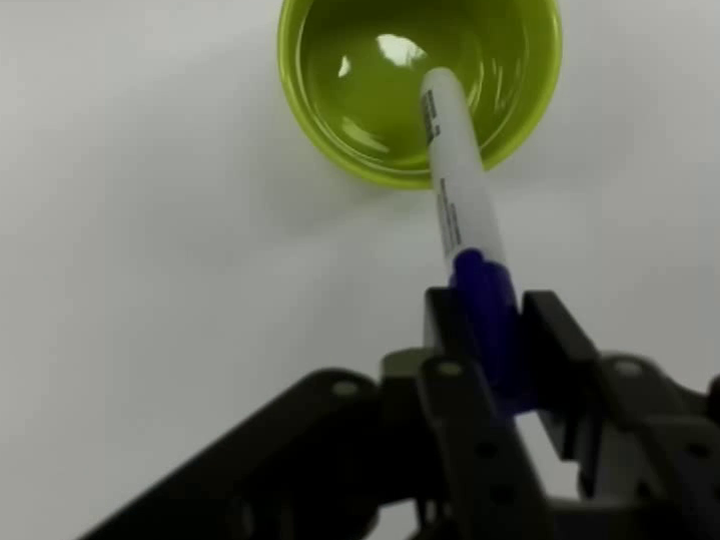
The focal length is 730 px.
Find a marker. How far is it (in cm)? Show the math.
Location: (466, 211)
Opposite edges: (442, 239), (496, 226)
Apparent size = √((496 - 442)² + (239 - 226)²) = 56 px
Real size ≈ 1.5 cm
Distance from the camera = focal length · real size / apparent size = 730 · 1.5 / 56 = 19.6 cm
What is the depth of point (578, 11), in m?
0.312
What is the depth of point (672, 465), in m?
0.095
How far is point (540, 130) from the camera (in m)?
0.318
